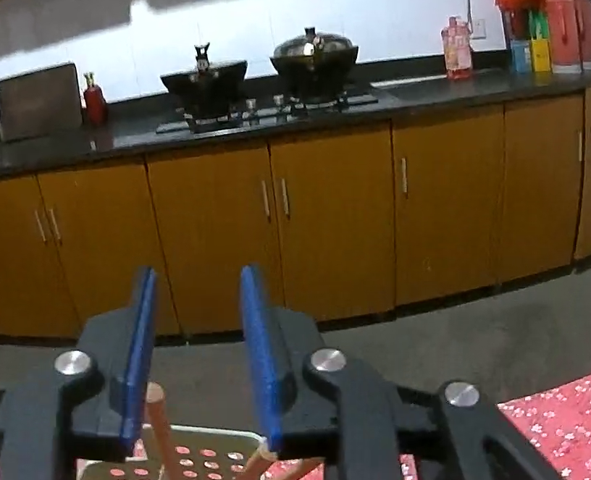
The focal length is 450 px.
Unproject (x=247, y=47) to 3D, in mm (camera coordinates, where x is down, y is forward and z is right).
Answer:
(-768, 1659, -175)

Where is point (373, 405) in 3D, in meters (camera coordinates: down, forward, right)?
(0.030, 0.076, 0.015)

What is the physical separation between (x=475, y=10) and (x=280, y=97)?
103.5 centimetres

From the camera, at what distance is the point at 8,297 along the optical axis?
141.8 centimetres

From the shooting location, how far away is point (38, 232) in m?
1.313

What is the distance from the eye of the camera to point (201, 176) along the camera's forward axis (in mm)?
1287

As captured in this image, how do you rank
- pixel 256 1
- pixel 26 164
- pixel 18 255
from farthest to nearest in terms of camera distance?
pixel 256 1 → pixel 18 255 → pixel 26 164

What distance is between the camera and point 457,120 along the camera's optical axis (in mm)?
1298

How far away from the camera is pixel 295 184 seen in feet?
4.354

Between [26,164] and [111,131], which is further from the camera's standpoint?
[111,131]

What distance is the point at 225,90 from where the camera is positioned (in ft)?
4.595

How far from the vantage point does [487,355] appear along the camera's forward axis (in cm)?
132.1

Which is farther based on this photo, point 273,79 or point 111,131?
point 273,79

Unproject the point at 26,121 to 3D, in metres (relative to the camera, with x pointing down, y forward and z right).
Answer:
(-0.495, 1.618, -1.153)

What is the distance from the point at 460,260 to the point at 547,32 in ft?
3.312

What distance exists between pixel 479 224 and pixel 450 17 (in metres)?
0.911

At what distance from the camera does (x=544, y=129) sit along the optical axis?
133.6 cm

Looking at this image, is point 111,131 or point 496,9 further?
point 496,9

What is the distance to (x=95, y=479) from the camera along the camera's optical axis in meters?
0.261

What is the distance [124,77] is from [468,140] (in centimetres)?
136.1

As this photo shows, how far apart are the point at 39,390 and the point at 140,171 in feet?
4.220

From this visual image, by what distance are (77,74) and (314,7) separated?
104.6 centimetres

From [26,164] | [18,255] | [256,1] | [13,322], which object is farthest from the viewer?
[256,1]
